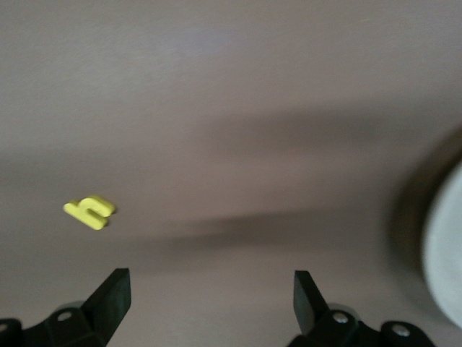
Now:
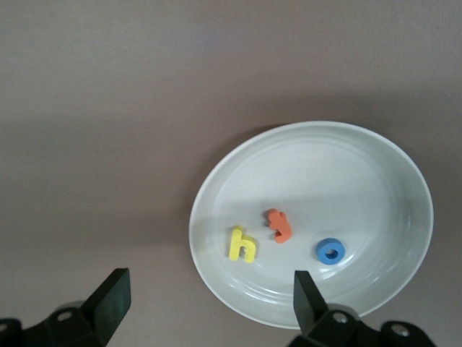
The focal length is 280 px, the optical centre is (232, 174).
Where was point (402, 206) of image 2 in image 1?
out of view
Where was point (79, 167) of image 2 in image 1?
[281, 165]
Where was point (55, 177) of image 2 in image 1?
[250, 179]
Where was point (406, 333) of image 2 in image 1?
on the gripper
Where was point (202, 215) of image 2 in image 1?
[440, 212]
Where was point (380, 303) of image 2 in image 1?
out of view
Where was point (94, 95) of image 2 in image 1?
[316, 78]
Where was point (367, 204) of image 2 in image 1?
out of view
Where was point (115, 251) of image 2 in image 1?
[305, 263]
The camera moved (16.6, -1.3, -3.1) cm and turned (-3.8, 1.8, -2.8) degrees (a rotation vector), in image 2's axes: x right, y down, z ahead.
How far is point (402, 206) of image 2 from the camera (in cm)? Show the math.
In image 1: out of view, so can't triangulate
Depth by eye ≈ 23.2 cm
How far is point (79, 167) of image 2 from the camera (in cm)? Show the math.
In image 1: (281, 165)
Lens distortion: small
With the camera's turn undone = (281, 165) rotated by (3.8, -1.8, 2.8) degrees = (273, 149)
Disparity in x = 273 − 79 = 194 px
Pixels from centre = 273 − 232 = 41 px
Depth = (focal length × move right − pixels from centre × move ahead) / disparity = (280 × 16.6 − 41 × (-3.1)) / 194 = (4648 − (-127.1)) / 194 = 4775.1 / 194 = 24.6 cm
